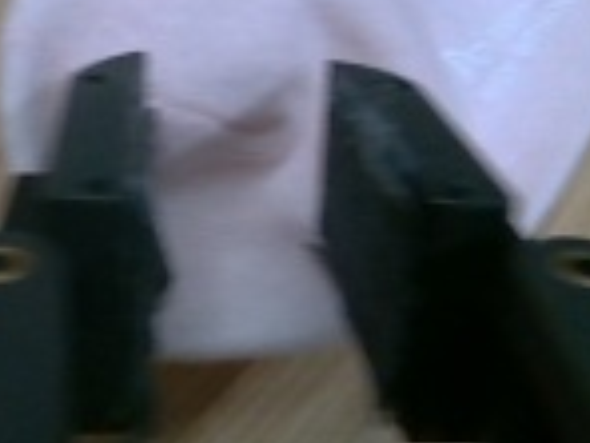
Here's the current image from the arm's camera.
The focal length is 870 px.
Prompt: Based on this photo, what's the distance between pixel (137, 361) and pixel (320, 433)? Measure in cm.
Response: 3.7 cm

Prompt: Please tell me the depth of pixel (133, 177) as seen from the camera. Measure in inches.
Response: 3.0 in

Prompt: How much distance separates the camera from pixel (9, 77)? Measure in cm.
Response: 10.4 cm

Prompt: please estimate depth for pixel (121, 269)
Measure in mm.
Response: 74 mm

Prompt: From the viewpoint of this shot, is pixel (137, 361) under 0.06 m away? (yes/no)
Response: No

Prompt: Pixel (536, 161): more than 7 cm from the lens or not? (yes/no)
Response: Yes

